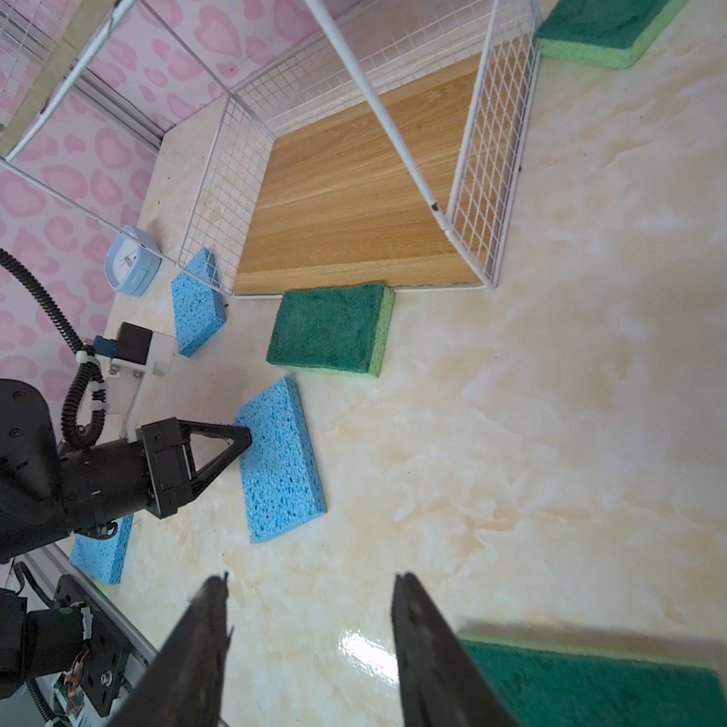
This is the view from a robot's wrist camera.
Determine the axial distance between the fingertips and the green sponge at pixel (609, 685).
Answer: Estimated 43 mm.
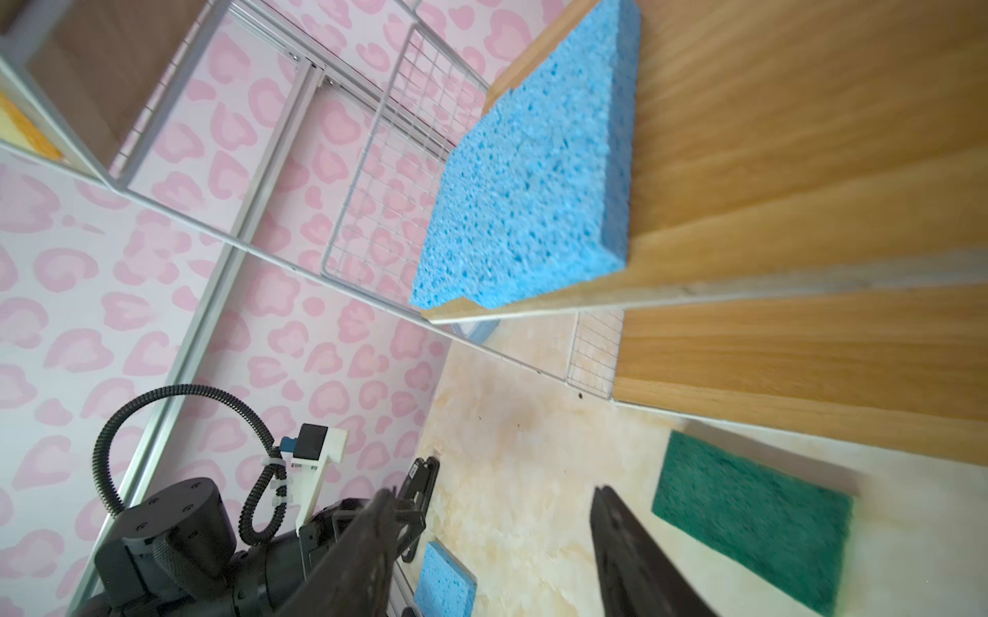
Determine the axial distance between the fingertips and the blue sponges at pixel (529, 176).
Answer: Estimated 102 mm.
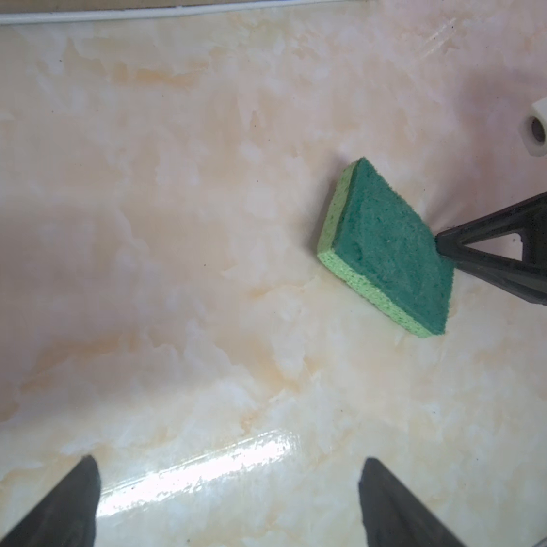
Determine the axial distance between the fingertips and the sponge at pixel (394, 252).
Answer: Estimated 149 mm.
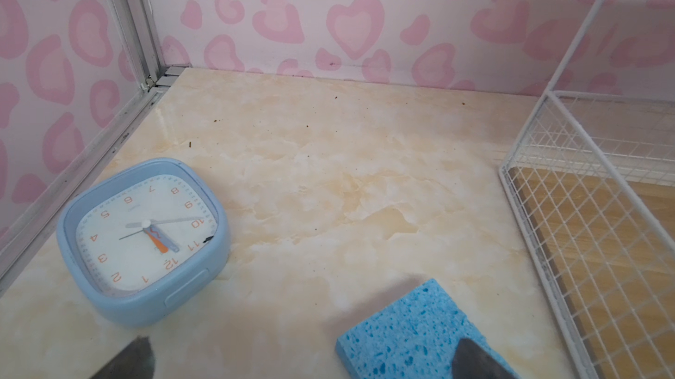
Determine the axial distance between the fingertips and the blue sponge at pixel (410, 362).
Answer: Estimated 46 mm.
